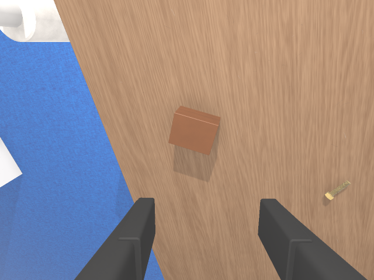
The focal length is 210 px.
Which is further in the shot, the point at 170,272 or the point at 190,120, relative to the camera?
the point at 170,272

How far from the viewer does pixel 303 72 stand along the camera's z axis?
312mm

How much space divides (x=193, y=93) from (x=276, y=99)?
0.14 m

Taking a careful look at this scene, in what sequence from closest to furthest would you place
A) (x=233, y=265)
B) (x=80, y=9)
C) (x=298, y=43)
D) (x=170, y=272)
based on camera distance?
(x=298, y=43) < (x=80, y=9) < (x=233, y=265) < (x=170, y=272)

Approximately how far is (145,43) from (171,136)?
0.16m

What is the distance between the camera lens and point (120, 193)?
1389 mm

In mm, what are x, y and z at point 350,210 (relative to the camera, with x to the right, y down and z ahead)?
(305, 131, 389)

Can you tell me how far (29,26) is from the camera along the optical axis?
355 millimetres

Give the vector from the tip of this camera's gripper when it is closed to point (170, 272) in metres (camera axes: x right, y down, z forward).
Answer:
(-0.058, 0.335, 0.477)

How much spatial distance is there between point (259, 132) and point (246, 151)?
0.139 feet

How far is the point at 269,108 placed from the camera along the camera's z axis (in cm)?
34.4

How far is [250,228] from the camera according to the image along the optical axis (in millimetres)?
460

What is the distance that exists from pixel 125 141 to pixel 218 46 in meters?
0.26

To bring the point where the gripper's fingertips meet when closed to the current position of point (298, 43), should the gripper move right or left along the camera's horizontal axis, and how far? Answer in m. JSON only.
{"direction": "right", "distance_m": 0.148}

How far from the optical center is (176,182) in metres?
0.45

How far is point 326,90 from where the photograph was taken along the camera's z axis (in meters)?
0.32

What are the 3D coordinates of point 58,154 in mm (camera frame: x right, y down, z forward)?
(-838, 94, 1363)

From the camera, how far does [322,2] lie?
273mm

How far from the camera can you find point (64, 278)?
6.738 ft

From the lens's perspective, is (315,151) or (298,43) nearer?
(298,43)

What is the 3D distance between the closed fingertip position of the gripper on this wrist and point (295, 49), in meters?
0.29

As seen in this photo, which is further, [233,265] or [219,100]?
[233,265]

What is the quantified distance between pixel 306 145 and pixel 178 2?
0.31 metres

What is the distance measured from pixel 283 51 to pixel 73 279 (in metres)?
2.59

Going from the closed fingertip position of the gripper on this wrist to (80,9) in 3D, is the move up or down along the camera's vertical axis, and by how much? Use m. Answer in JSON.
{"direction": "up", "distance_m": 0.259}

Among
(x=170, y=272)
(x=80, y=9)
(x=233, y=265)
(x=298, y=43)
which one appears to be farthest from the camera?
(x=170, y=272)

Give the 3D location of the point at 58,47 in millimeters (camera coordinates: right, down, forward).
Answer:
(-646, -467, 1051)
